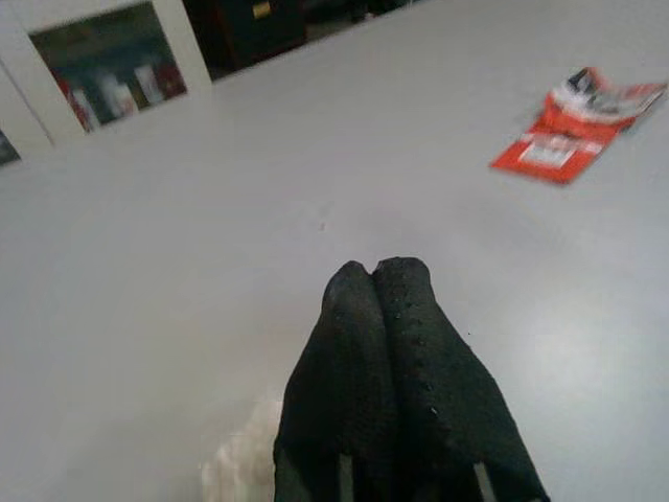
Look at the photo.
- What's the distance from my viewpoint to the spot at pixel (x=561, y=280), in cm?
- It's roughly 20.1cm from the lens.
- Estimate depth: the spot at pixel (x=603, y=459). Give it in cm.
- The camera is 13.8cm from the spot at pixel (x=603, y=459).
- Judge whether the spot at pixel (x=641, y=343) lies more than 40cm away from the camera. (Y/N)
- N
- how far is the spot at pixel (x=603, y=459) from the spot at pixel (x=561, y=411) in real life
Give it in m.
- Close to 0.019m.
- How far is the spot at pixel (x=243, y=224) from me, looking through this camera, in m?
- Roughly 0.298m from the viewpoint.
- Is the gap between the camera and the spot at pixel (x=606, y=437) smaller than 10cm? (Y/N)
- N
